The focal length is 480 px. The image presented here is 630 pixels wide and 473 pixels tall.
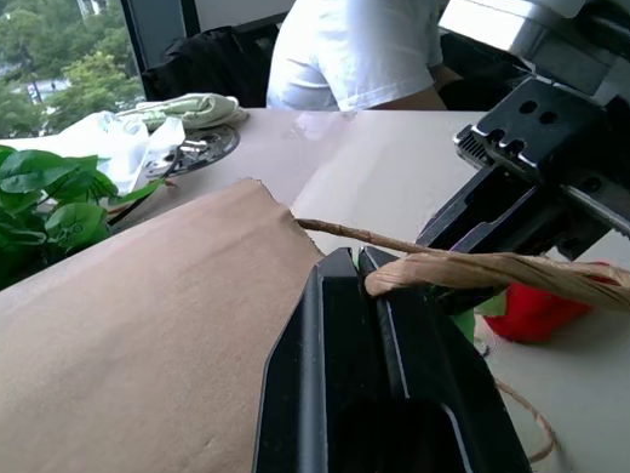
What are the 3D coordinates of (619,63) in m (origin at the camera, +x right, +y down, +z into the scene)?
(0.085, -0.048, 0.132)

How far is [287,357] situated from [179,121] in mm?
560

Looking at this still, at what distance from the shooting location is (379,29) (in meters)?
0.783

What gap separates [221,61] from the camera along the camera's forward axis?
808 mm

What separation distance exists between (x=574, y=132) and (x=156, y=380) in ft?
0.452

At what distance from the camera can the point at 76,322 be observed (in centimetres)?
16.2

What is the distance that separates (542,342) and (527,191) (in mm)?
161

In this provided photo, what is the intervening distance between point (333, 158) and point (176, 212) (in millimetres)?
396

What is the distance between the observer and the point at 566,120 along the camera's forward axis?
143 millimetres

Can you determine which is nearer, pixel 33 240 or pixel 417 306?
pixel 417 306

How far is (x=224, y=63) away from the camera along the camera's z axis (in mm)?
811

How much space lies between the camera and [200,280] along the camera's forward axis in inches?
5.89

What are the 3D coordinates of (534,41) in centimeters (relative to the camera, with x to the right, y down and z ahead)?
(5.8, -5.1, 12.5)

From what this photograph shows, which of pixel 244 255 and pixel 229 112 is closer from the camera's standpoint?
pixel 244 255

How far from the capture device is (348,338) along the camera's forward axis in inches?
2.54

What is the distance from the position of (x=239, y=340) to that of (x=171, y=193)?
0.437 m

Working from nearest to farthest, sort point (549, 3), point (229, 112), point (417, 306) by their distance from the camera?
1. point (417, 306)
2. point (549, 3)
3. point (229, 112)

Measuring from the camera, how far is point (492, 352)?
279 millimetres

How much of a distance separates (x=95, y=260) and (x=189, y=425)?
0.310 ft

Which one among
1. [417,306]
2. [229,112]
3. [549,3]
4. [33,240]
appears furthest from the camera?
[229,112]

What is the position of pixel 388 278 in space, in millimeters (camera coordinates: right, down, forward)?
(11, 6, 74)

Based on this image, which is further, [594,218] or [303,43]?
[303,43]

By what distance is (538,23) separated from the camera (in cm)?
12.1
